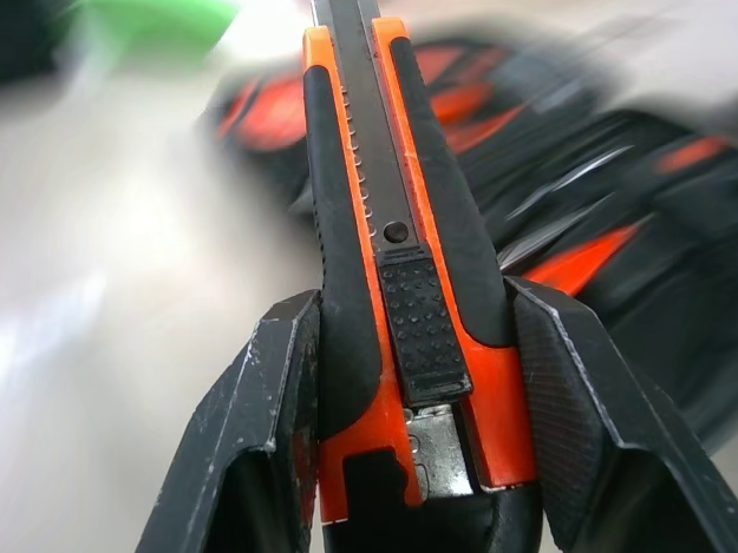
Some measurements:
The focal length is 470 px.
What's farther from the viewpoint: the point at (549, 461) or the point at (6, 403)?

the point at (6, 403)

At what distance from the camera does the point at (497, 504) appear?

around 7.6 centimetres

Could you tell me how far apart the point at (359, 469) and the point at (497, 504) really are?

around 2.4 centimetres

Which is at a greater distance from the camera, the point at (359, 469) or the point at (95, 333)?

the point at (95, 333)

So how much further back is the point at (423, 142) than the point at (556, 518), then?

around 4.6 centimetres

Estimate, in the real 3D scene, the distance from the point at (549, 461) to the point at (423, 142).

around 7.8 centimetres

